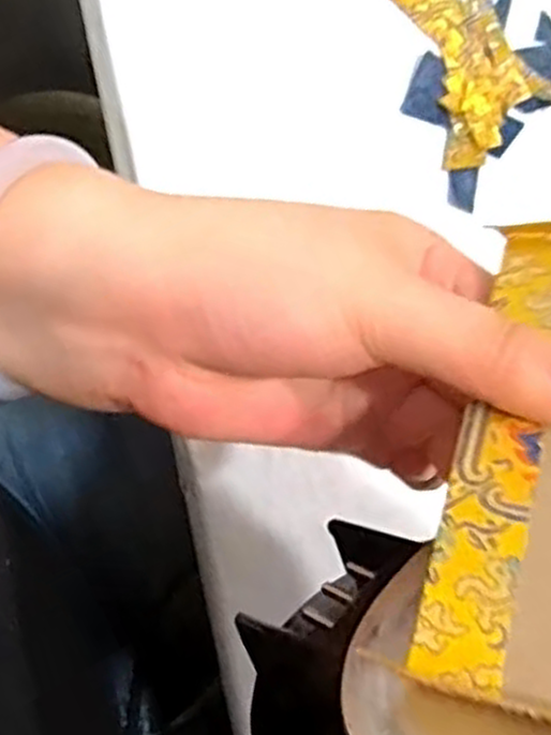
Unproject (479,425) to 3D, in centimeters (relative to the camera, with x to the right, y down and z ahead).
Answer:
(5.1, 1.5, 21.6)

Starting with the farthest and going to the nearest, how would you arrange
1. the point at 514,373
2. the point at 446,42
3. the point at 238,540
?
the point at 446,42, the point at 238,540, the point at 514,373

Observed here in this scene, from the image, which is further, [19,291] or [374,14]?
[374,14]

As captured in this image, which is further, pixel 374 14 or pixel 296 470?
pixel 374 14

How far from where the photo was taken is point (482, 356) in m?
0.206

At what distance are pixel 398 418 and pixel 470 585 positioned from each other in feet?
0.244

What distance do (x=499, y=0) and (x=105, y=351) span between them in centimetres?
31.9

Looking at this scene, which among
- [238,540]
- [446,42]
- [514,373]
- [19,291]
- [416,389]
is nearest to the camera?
[514,373]

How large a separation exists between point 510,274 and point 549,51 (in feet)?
0.818

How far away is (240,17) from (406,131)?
10.9 cm

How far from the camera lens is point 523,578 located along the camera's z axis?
0.641 feet

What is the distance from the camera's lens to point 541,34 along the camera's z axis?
43.6 centimetres

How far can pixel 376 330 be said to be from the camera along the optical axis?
211 millimetres

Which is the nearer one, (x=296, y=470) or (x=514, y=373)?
(x=514, y=373)

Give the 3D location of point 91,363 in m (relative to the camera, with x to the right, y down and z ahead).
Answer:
(-0.054, -0.001, 0.238)

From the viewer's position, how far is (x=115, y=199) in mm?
232

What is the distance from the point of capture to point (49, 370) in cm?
24.8

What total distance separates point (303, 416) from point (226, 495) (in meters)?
0.125

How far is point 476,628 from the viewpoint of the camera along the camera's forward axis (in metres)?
0.192

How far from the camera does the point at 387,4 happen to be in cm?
43.3

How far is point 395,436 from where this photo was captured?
26.7 centimetres

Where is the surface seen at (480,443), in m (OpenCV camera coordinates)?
(0.051, 0.019, 0.214)

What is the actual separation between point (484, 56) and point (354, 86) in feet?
0.218
